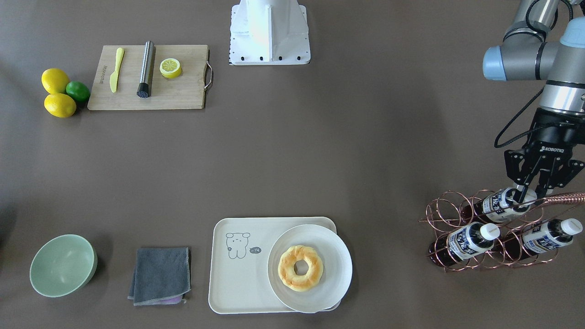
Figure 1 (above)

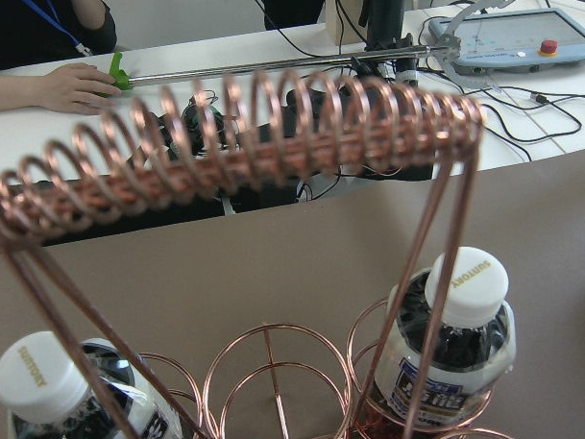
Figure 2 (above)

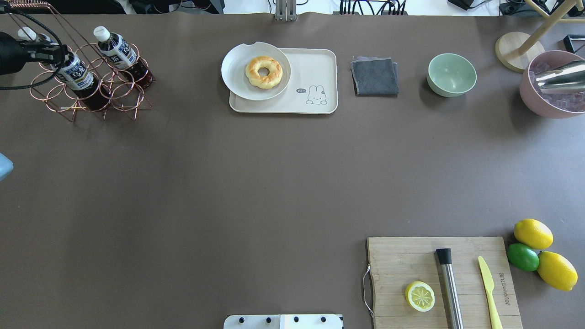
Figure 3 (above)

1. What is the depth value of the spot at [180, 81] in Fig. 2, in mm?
Approximately 896 mm.
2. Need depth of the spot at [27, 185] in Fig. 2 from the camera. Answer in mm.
Roughly 79 mm from the viewpoint.
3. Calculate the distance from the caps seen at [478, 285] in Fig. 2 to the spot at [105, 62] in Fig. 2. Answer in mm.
Around 1039 mm.
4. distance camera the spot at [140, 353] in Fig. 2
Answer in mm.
Somewhere near 400 mm.
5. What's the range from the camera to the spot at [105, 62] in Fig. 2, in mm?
The spot at [105, 62] in Fig. 2 sits about 1009 mm away.
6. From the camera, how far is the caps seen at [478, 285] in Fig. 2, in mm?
179 mm from the camera.
